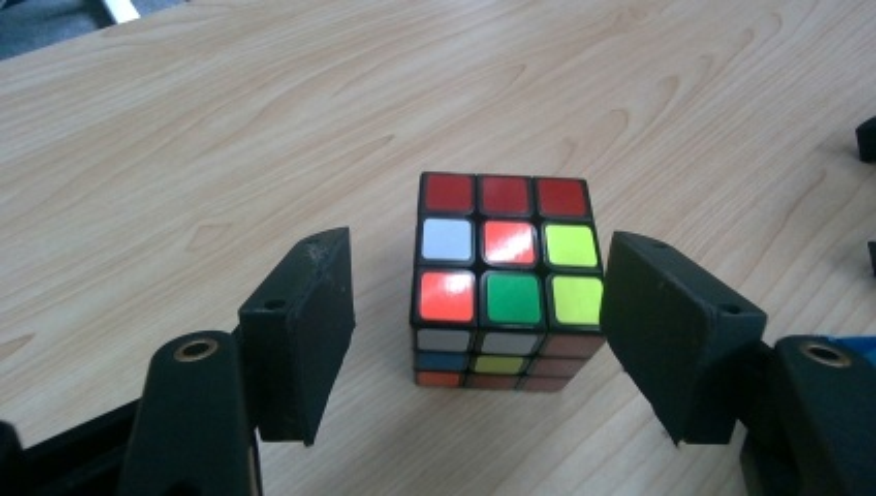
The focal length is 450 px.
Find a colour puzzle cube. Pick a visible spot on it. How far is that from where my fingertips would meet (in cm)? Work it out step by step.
Where the fingertips would meet: at (476, 278), depth ~ 11.4 cm
Colour puzzle cube: at (507, 294), depth ~ 12.6 cm
Forward = object depth - fingertip depth = 12.6 - 11.4 = 1.2 cm
Right of the fingertips ~ 1.0 cm
Down from the fingertips ~ 0.5 cm
Distance = sqrt(forward**2 + right**2 + down**2) = sqrt(1.2**2 + 1.0**2 + 0.5**2) = 1.6 cm
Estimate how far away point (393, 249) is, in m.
0.199
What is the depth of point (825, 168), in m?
0.232
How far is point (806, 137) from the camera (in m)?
0.244
